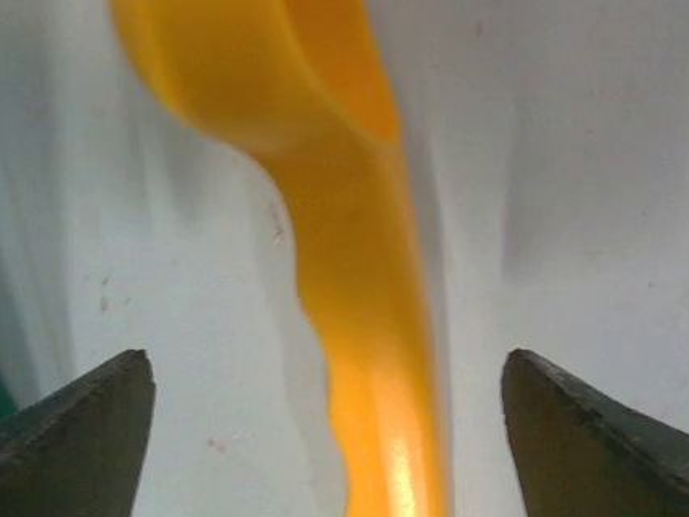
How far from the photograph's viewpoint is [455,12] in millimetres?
156

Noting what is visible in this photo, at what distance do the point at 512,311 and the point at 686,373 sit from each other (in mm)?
43

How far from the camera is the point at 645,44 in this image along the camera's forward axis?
0.153 meters

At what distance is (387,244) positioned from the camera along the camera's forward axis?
13.6 cm

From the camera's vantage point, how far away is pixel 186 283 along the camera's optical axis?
0.176 metres

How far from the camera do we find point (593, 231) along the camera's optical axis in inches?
6.35

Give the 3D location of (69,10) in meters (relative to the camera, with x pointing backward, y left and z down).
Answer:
(-0.167, 0.066, -0.059)

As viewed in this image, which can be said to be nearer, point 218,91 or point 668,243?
point 218,91

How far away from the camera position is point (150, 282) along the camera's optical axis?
177mm

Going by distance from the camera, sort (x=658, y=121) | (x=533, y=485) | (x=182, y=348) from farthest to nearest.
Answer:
(x=182, y=348)
(x=658, y=121)
(x=533, y=485)

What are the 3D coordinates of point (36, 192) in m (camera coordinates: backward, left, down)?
(-0.176, 0.078, -0.017)

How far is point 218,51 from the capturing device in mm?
115

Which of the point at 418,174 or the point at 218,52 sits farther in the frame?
the point at 418,174

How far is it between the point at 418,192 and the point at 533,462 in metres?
0.071

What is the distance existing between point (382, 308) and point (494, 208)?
1.64 inches

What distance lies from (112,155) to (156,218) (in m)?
0.019

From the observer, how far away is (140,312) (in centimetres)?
17.9

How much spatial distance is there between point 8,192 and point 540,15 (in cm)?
13.5

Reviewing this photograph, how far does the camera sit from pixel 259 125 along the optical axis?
0.405ft

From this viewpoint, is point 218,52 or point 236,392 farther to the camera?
point 236,392

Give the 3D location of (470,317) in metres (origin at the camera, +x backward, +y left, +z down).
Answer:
(-0.168, -0.030, 0.014)

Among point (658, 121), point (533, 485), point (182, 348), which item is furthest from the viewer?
point (182, 348)

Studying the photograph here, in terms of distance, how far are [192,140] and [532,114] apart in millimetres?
79
